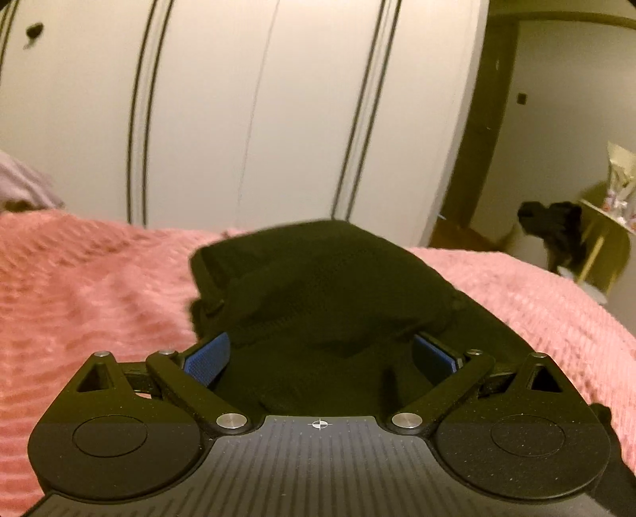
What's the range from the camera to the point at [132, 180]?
It's 33 in away.

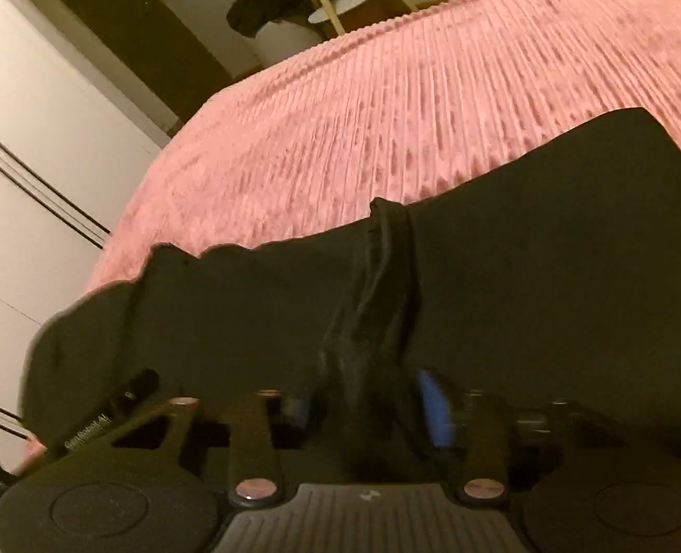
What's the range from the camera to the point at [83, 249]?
It's 49 in away.

